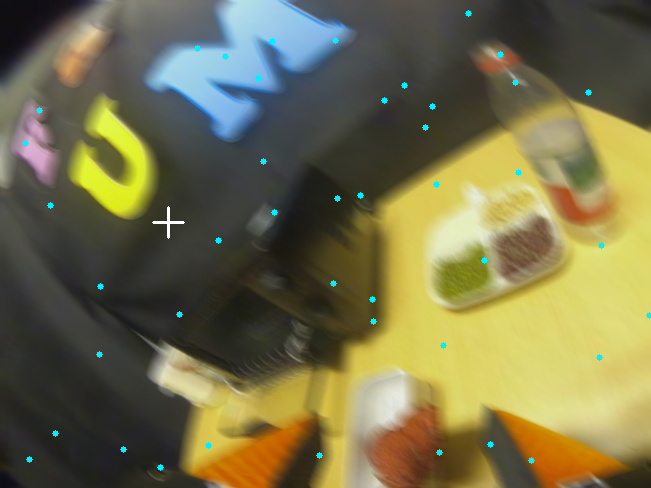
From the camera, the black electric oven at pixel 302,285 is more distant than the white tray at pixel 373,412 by 9 centimetres.
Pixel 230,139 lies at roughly 61 centimetres from the camera.
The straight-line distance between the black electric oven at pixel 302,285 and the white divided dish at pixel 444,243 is 18 centimetres.
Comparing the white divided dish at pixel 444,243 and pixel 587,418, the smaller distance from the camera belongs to pixel 587,418.
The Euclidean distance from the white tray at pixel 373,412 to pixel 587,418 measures 20 centimetres.
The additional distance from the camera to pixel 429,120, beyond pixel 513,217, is 20 centimetres.
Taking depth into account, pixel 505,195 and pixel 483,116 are 25 centimetres apart.
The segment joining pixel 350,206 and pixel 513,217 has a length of 27 centimetres.
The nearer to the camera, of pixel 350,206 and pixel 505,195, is pixel 505,195.
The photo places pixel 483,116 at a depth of 48 centimetres.
